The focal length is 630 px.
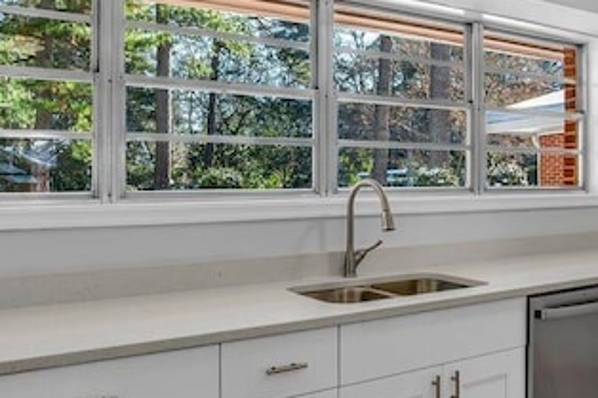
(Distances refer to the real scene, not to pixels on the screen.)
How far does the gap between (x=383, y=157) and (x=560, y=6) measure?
1.08 meters

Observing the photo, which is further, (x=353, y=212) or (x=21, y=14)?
(x=353, y=212)

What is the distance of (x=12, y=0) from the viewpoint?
212cm

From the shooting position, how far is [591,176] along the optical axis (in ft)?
12.0

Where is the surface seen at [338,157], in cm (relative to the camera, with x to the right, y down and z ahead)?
(17, -19, 278)

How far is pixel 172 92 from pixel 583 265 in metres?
1.94

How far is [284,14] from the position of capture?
2.65 m

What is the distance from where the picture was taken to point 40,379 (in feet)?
4.79

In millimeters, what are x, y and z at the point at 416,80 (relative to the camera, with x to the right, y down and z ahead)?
(568, -573, 3027)

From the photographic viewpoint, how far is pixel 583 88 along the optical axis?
12.1ft

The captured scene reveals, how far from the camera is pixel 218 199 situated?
247 centimetres

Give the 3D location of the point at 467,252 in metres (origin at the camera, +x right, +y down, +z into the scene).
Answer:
(0.80, 0.25, 2.97)

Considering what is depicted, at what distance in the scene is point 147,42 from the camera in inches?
92.3

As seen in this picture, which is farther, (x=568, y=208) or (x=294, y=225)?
(x=568, y=208)

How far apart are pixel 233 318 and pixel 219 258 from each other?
58 cm

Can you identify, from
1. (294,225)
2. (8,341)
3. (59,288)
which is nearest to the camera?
(8,341)

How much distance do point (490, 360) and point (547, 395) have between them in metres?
0.33

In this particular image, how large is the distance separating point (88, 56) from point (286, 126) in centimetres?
84

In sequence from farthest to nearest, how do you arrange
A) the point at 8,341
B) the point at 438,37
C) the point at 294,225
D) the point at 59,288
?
the point at 438,37, the point at 294,225, the point at 59,288, the point at 8,341

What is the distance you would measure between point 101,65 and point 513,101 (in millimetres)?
2220

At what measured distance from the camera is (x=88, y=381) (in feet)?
4.95

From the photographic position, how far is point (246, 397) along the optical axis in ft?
5.67
